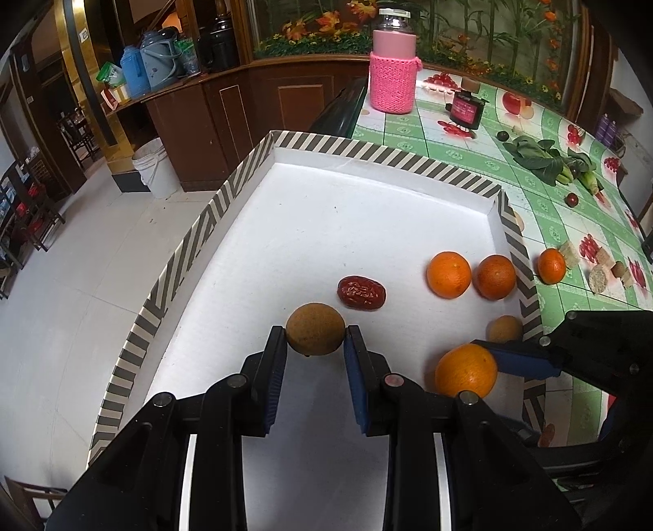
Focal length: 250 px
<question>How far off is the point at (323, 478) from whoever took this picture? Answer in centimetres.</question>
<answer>9.7 centimetres</answer>
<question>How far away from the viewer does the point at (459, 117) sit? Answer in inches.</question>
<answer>12.5 inches</answer>
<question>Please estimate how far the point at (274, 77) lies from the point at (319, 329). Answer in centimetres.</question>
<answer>130.5 centimetres</answer>
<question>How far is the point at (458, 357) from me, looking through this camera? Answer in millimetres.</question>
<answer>105 millimetres</answer>
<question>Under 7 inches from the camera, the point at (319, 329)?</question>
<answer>yes</answer>
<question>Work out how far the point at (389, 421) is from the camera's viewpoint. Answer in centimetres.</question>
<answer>6.6 centimetres</answer>
